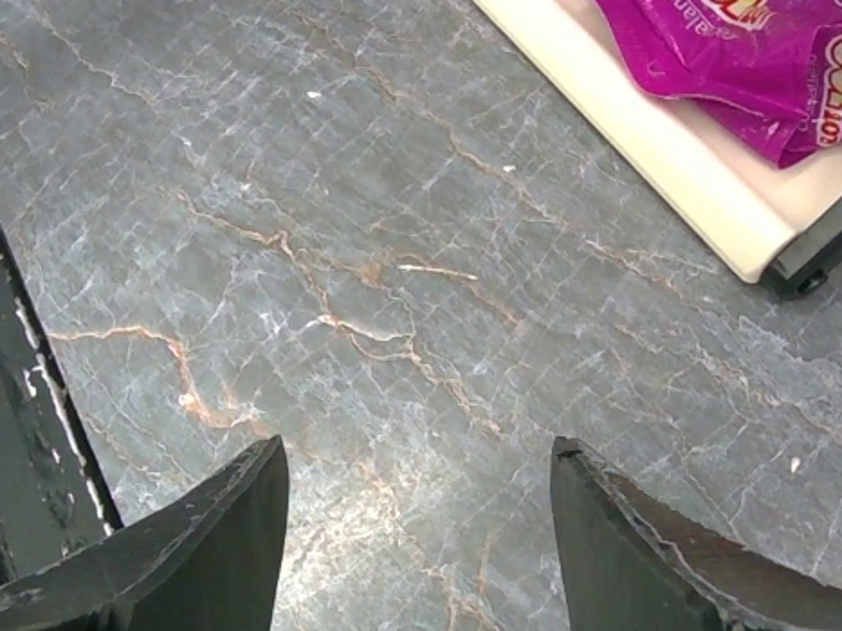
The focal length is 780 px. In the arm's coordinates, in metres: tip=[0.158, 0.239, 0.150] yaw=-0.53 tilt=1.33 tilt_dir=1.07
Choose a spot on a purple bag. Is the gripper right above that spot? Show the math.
Purple bag: pixel (792, 29)
Spot straight below the gripper: (469, 580)
Gap right in the image ≈ 0.122 m
Gap up in the image ≈ 0.175 m
Image right, in the arm's axes = (cos(yaw), sin(yaw)) = (cos(-0.53), sin(-0.53)) = (0.863, -0.506)
Image up, in the arm's axes = (-sin(yaw), cos(yaw)) = (0.506, 0.863)
Move = gap right × image right + gap up × image up = 0.122 × (0.863, -0.506) + 0.175 × (0.506, 0.863) = (0.194, 0.089) m
New position = tip + move = (0.158, 0.239) + (0.194, 0.089) = (0.352, 0.328) m
Distance to move = √(0.194² + 0.089²) = 0.213 m
Lined up (within 0.02 m)? 0.213 ≥ 0.02, so no
